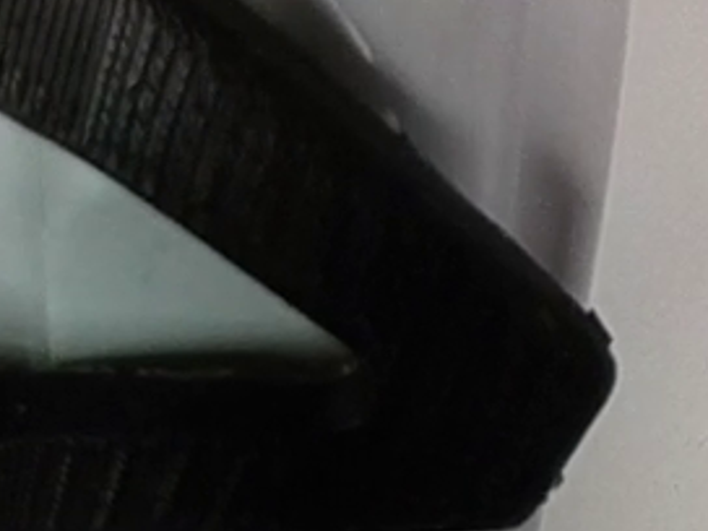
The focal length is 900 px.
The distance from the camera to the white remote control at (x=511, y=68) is five centimetres.
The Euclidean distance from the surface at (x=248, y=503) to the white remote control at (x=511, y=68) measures three centimetres.
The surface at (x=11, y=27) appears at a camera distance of four centimetres.
